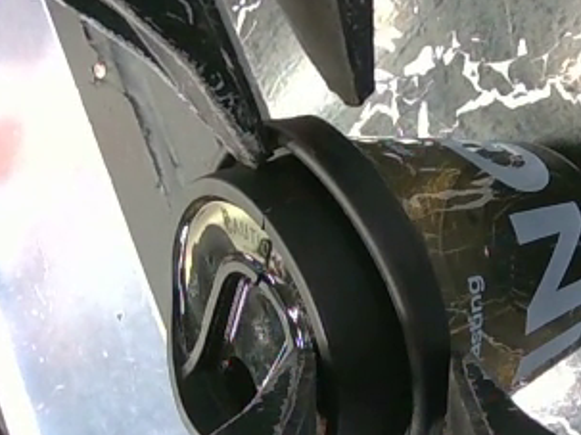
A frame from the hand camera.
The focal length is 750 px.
Of pixel (309, 98) and pixel (478, 225), the lower depth value goes to pixel (478, 225).
The range from the camera to pixel (240, 311) is 6.6 in.
The 3D distance between pixel (240, 311) and pixel (271, 123) comes to 1.7 in.
